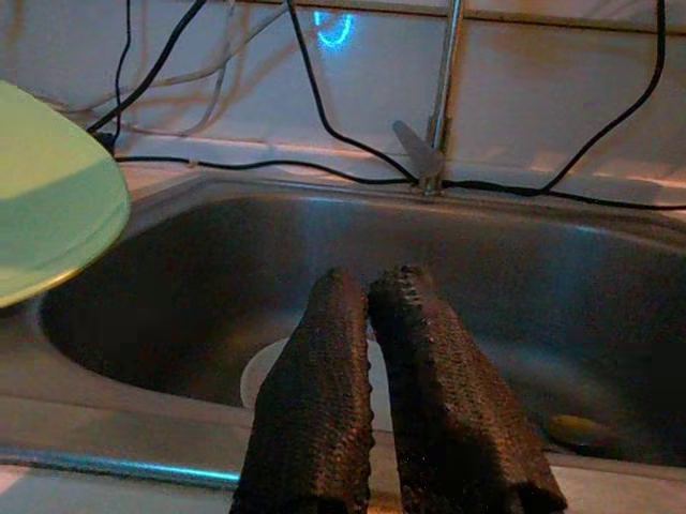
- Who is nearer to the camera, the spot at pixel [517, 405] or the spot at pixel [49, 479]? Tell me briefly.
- the spot at pixel [517, 405]
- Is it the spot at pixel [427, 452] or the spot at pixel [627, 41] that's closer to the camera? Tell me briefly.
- That would be the spot at pixel [427, 452].
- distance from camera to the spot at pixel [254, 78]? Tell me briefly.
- Roughly 20.6 in.
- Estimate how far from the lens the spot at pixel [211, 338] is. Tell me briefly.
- 16.9 in.
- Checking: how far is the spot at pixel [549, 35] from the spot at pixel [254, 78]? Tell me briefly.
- I get 13.4 in.
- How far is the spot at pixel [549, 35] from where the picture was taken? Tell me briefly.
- I'd estimate 18.7 in.
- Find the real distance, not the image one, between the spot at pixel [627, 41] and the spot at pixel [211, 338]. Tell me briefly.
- About 21.5 in apart.
